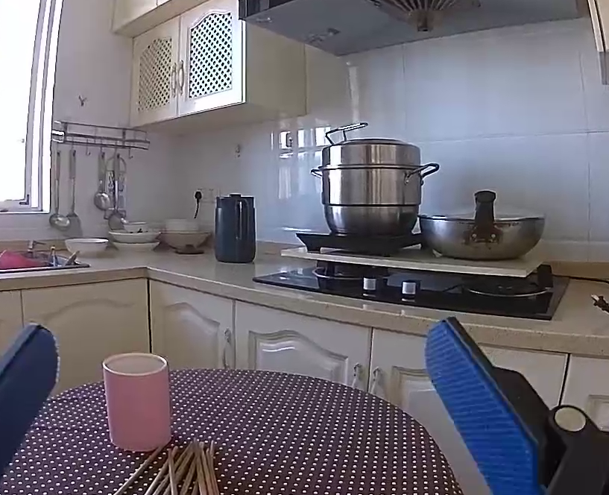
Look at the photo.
farther item, the spot at pixel (2, 95) vs the brown polka-dot cloth near (314, 479) = the spot at pixel (2, 95)
camera range to the pink cup near (137, 401) = 51cm
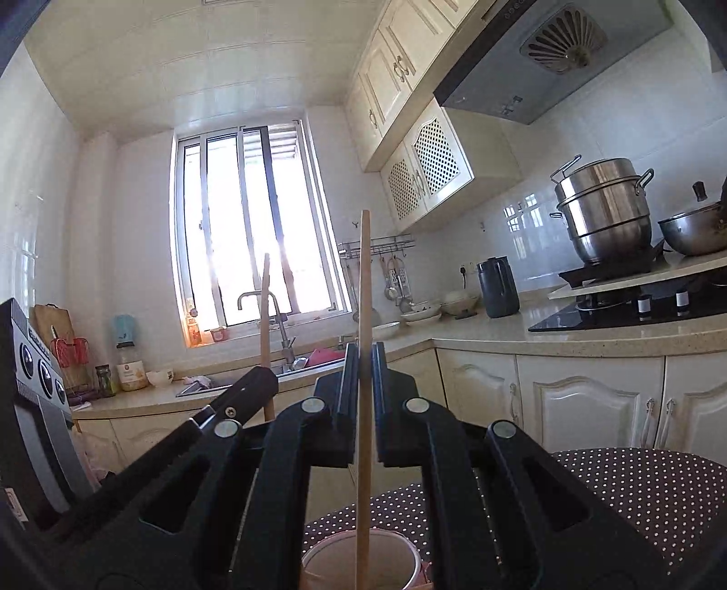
farther item, the spot at pixel (210, 142) vs the spot at pixel (172, 292) = the spot at pixel (210, 142)
camera range to the spot at pixel (292, 331) = 140cm
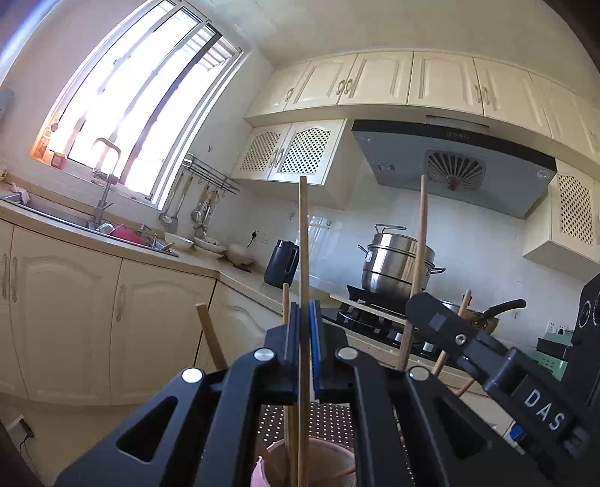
farther item, the spot at pixel (112, 175) vs the spot at pixel (274, 120) = the spot at pixel (274, 120)
camera range to the spot at pixel (429, 196) = 110cm
